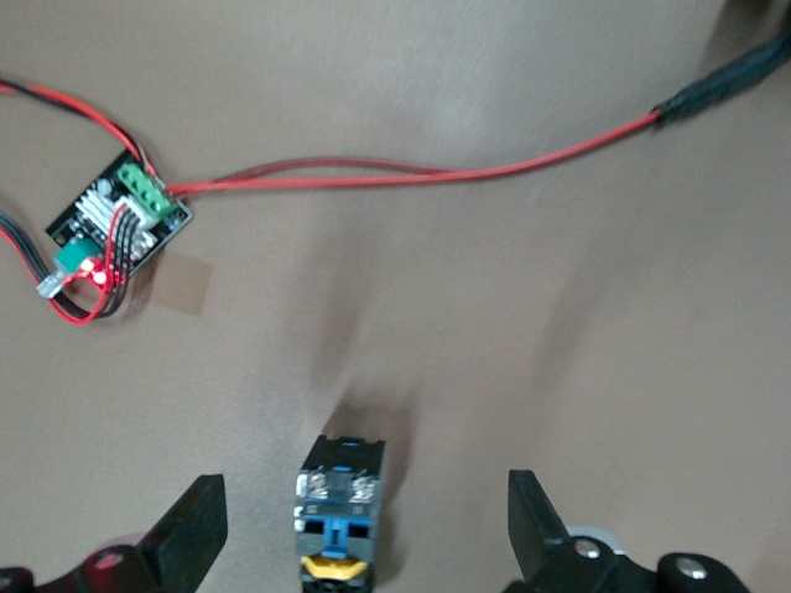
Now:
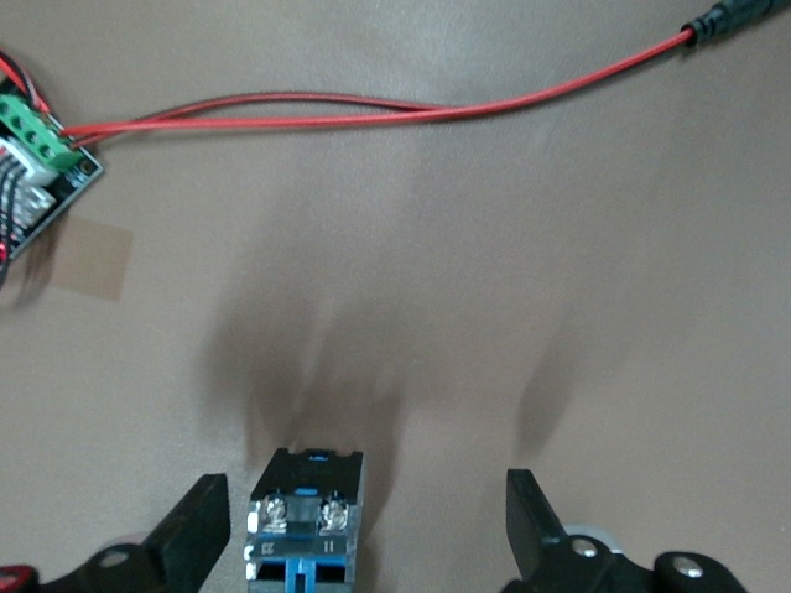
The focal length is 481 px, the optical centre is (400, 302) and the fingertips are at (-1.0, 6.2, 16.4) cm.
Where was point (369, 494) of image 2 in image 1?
[390, 473]
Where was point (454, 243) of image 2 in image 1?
[463, 276]
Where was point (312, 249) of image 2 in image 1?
[350, 280]
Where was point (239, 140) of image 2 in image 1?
[295, 195]
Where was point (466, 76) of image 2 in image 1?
[475, 145]
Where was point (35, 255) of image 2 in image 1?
[139, 280]
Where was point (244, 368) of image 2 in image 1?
[294, 371]
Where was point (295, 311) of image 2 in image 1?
[334, 327]
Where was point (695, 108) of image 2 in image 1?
[664, 171]
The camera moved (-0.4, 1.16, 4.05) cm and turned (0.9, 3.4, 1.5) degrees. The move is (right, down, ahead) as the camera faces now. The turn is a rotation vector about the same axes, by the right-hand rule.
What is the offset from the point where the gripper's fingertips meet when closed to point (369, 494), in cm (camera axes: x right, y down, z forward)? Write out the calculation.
Match in image 1: (390, 473)
Lens distortion: small, but the point shifts too little to triangulate reliably
Depth by eye ~ 16.4 cm
Right of the camera = (x - centre x) * depth / focal length = (369 - 400) * 16.4 / 481 = -1.1 cm
Down from the camera = (y - centre y) * depth / focal length = (494 - 302) * 16.4 / 481 = 6.5 cm
Offset = (right, down, depth) - fingertips = (-1.1, 6.5, 16.4) - (-1.0, 6.2, 16.4) = (-0.1, 0.3, 0.0) cm
Would the fingertips close on that exact spot? yes
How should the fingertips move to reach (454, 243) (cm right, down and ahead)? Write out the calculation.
Match in image 1: (463, 276)
Lens distortion: small
Corrected for the turn = (463, 276) rotated by (-0.9, -3.4, -1.5) degrees = (434, 282)
Shift in y = 282 - 243 = 39 px
Pixels from centre = 282 - 302 = -20 px
Depth = (focal length * move down - pixels from centre * move ahead) / shift = (481 * 1.16 - (-20) * 4.05) / 39 = (557.96 - (-81)) / 39 = 638.96 / 39 = 16.4 cm
Right of the camera = (x - centre x) * depth / focal length = (454 - 400) * 16.4 / 481 = 1.8 cm
Down from the camera = (y - centre y) * depth / focal length = (243 - 302) * 16.4 / 481 = -2.0 cm
Offset = (right, down, depth) - fingertips = (1.8, -2.0, 16.4) - (-1.0, 6.2, 16.4) = (2.8, -8.2, 0.0) cm
Would the fingertips close on that exact spot? no
